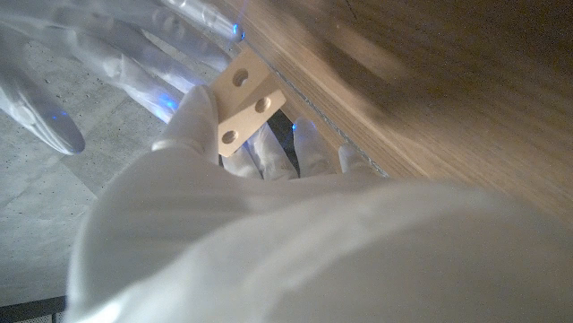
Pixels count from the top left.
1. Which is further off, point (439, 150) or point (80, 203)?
point (80, 203)
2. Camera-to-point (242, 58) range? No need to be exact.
111 millimeters
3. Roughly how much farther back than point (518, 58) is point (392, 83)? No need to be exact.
68 millimeters
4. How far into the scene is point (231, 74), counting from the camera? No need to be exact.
110 millimeters
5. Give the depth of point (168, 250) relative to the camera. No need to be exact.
47 millimeters
